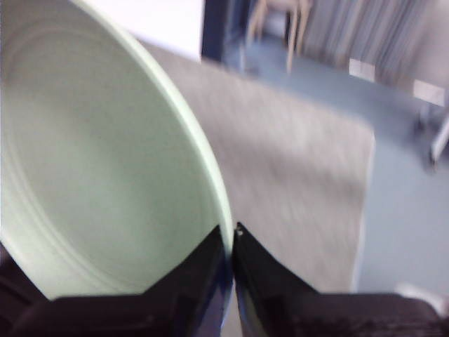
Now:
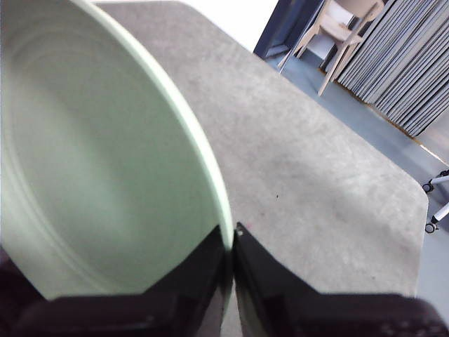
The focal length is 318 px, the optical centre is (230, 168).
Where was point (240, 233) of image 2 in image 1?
on the gripper
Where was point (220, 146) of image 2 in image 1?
hidden
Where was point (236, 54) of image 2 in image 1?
[161, 54]
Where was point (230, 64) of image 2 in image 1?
hidden
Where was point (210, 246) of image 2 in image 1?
on the gripper
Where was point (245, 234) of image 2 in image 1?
on the gripper
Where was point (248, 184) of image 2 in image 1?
hidden
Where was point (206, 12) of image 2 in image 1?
[133, 26]
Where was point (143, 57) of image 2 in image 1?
moved
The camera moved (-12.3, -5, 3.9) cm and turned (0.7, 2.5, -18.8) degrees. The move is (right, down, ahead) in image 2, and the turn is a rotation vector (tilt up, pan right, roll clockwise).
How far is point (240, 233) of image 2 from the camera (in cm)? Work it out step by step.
Same point in image 1: it moves with the camera, so can't triangulate
Depth by eye ≈ 11.8 cm
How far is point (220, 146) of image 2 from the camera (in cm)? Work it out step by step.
Same point in image 1: hidden, so can't triangulate
Depth by eye ≈ 51.7 cm
